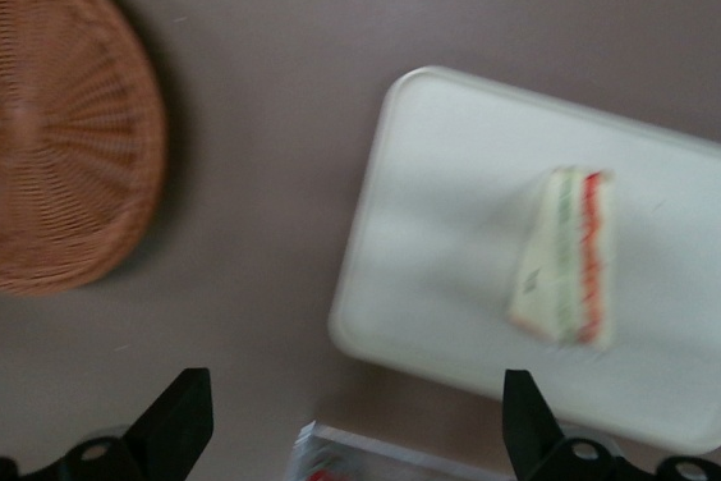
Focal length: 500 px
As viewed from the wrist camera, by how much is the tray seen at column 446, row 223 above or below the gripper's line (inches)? 0.1 inches up
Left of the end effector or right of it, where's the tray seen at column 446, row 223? Right
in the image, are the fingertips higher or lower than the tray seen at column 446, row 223 Lower
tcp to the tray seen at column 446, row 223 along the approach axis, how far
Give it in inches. 10.5 inches
